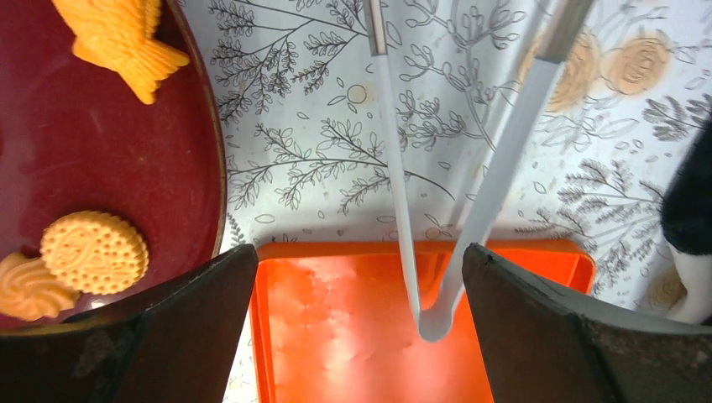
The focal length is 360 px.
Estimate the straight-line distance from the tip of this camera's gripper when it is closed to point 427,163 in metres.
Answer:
0.068

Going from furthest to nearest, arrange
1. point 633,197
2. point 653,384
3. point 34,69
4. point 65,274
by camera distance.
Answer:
point 633,197, point 65,274, point 34,69, point 653,384

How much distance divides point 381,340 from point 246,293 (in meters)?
0.135

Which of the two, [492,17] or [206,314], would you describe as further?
[492,17]

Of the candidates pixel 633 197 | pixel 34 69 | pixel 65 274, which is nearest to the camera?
pixel 34 69

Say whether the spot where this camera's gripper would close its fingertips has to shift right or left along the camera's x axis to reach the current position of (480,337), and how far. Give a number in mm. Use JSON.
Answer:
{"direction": "right", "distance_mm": 44}

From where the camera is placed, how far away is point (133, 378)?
70 mm

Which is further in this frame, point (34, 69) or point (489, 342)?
point (34, 69)

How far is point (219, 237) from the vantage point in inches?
7.24

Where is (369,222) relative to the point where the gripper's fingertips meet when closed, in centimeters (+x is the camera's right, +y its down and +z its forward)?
(0.6, -0.9, 5.4)

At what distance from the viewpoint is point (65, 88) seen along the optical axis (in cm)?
15.7

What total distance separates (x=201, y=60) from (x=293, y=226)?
94 millimetres

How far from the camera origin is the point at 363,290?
224mm

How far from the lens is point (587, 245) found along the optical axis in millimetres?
222

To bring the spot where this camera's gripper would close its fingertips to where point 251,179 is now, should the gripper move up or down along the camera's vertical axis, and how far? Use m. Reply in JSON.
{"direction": "up", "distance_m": 0.032}

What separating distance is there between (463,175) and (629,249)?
0.126 meters

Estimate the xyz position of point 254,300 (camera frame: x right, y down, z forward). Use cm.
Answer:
(-6.3, 5.8, 21.9)

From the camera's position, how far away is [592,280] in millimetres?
216

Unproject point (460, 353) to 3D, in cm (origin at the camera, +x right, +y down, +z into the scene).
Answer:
(7.2, 10.5, 25.7)

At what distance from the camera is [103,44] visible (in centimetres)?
13.8

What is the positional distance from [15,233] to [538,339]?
0.243m

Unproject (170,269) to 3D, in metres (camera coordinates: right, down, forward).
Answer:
(-0.106, 0.036, 0.203)

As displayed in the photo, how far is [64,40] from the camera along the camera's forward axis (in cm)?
14.9

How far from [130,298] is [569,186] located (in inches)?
8.32

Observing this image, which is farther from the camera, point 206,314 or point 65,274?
point 65,274

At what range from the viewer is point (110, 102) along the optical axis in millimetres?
161

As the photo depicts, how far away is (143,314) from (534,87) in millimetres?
181
